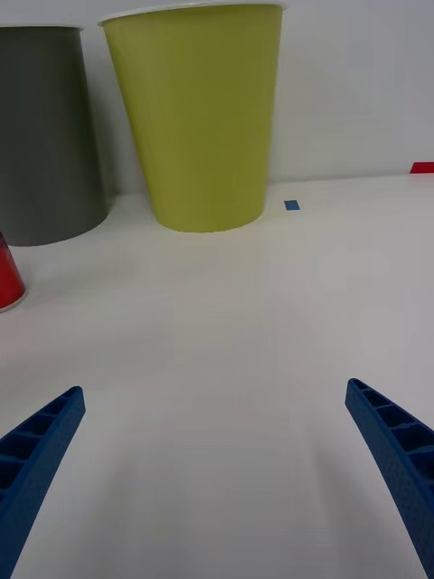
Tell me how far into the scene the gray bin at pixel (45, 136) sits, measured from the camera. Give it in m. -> 0.401 meters.
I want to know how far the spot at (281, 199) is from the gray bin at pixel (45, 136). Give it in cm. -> 32.7 centimeters.
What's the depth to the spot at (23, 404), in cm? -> 24.6 centimeters.
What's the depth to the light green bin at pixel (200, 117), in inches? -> 14.6 inches.
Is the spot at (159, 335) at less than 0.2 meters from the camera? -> No.
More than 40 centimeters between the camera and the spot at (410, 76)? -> Yes.
